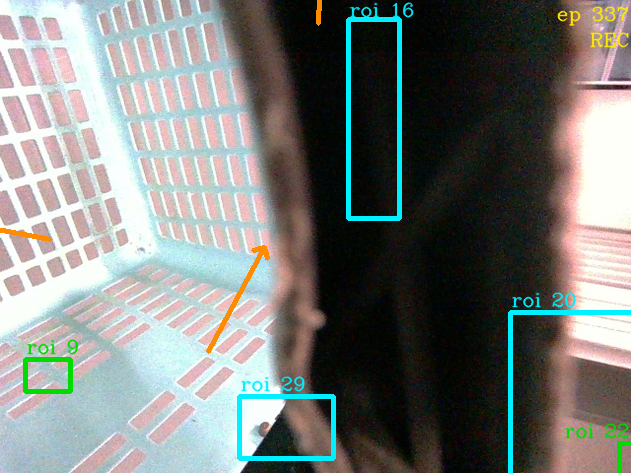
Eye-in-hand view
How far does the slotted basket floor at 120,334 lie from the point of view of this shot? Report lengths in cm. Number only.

26.1

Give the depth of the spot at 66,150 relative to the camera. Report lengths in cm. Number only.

28.1

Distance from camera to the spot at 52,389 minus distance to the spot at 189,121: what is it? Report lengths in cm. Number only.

-4.4

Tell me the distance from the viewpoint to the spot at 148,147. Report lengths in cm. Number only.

29.5

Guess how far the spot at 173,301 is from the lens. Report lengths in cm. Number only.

28.7

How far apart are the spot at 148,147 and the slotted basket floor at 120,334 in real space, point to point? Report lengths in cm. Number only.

13.7

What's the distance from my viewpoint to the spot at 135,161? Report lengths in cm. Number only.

30.5

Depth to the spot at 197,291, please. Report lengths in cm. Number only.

29.5

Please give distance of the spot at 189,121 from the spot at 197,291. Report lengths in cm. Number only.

12.2

